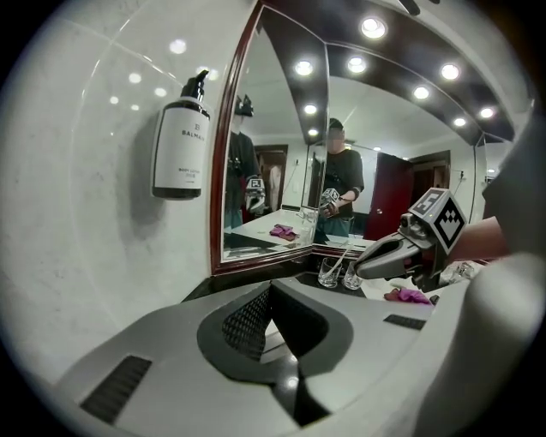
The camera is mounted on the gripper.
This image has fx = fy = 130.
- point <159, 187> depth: 11 cm.
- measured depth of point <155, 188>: 11 cm.
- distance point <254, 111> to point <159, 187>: 31 cm.
